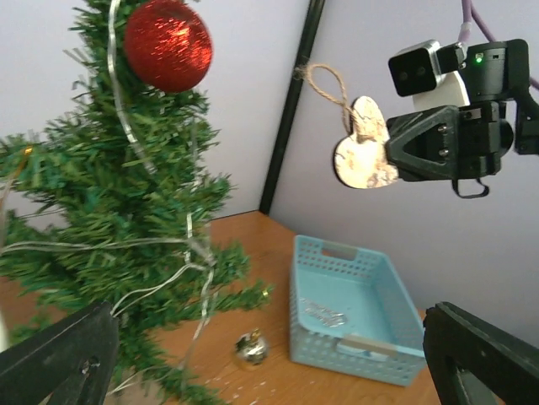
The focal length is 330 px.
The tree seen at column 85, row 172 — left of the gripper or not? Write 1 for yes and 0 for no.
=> 1
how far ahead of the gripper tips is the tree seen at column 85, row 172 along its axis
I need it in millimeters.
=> Roughly 141 mm.
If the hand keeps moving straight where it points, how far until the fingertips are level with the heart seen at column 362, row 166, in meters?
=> That'd be 0.172 m.
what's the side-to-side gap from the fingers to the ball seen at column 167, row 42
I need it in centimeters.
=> From here, 5.5 cm to the left.
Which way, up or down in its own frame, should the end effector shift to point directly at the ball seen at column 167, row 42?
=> It's up in the gripper's frame.
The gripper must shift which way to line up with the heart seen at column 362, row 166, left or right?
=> I'm going with right.
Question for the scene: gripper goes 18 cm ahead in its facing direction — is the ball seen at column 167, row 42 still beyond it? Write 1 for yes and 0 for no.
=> 0
